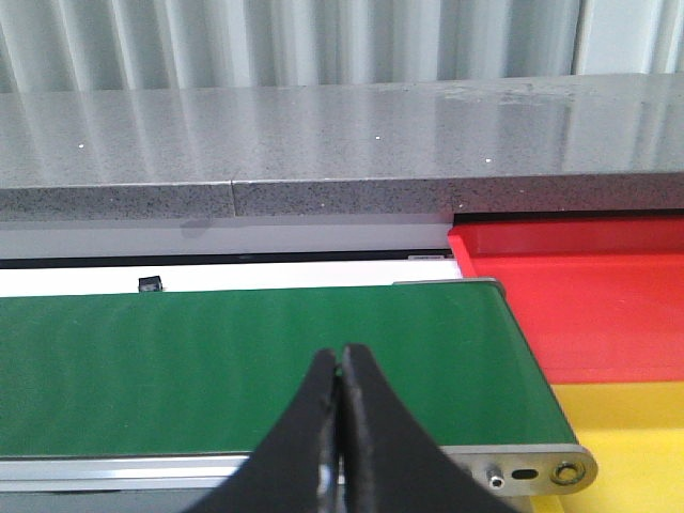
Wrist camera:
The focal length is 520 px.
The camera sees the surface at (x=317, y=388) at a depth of 9.2 cm.
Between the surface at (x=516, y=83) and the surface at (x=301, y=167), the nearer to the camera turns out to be the surface at (x=301, y=167).
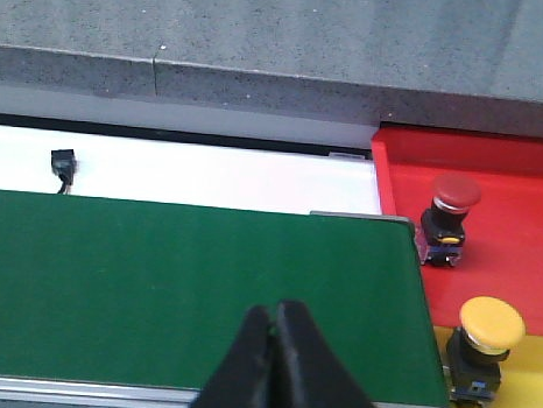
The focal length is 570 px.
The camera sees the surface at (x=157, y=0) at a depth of 63.9 cm.
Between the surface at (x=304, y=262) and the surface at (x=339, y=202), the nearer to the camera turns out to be the surface at (x=304, y=262).
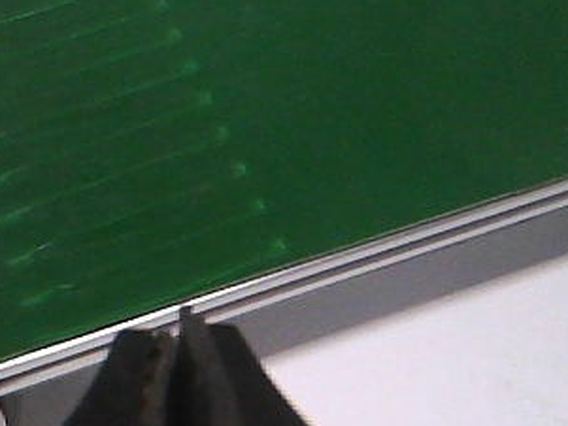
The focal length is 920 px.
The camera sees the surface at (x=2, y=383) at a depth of 26.4 cm.
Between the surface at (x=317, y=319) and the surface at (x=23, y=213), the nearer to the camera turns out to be the surface at (x=23, y=213).
